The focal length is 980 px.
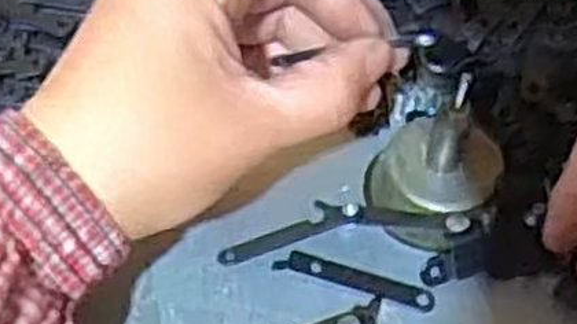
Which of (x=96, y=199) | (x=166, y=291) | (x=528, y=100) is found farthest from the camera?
(x=528, y=100)

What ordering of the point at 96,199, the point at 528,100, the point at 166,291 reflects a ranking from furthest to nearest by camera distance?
the point at 528,100 > the point at 166,291 > the point at 96,199

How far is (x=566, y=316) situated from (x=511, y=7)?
0.409 feet

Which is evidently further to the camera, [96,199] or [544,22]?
[544,22]

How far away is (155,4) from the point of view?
0.881ft

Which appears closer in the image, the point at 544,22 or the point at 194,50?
the point at 194,50

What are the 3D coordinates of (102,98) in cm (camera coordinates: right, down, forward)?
(-5.2, -1.8, 26.9)

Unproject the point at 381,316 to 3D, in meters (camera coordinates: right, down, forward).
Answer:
(0.030, 0.051, 0.328)

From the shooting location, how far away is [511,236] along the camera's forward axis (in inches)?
13.44

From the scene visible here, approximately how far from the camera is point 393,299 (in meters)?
0.331

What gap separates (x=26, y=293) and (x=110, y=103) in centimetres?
5.6

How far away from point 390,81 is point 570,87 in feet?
0.214

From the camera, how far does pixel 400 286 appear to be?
33.2 cm

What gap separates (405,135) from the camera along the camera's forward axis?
1.148 ft

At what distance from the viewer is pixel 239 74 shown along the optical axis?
0.282m

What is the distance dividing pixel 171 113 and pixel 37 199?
1.69 inches

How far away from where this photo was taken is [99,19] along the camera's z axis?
278 mm

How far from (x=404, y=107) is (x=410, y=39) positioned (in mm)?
65

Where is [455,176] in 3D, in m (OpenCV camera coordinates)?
(0.057, 0.005, 0.340)

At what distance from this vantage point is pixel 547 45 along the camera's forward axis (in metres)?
0.374

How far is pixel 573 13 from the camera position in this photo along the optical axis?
388 millimetres

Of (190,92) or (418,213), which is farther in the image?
(418,213)
